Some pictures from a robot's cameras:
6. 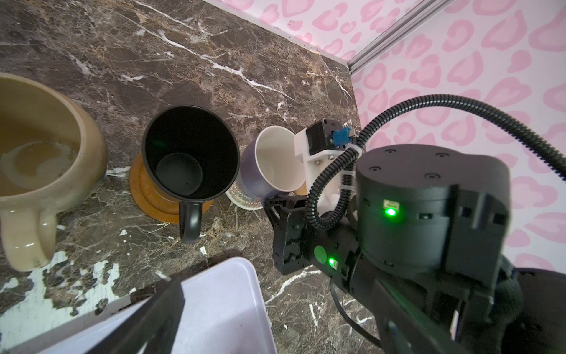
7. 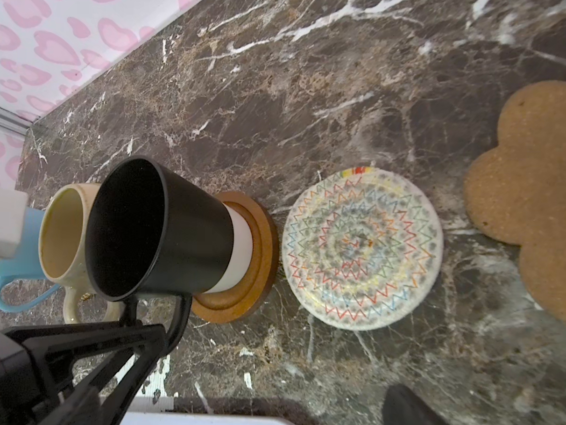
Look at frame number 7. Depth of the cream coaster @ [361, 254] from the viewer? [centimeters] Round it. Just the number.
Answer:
22
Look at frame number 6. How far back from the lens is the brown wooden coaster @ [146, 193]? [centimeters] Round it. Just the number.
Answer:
24
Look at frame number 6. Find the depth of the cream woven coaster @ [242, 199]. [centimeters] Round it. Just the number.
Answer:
32
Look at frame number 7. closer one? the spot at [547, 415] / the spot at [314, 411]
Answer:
spot at [547, 415]
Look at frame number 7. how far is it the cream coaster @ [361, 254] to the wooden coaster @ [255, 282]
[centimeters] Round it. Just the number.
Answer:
8
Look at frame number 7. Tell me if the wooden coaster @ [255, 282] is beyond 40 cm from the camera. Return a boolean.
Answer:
false
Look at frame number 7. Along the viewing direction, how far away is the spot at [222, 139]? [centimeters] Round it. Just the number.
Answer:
32
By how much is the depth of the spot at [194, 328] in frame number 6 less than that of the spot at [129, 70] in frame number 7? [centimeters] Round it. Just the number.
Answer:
21
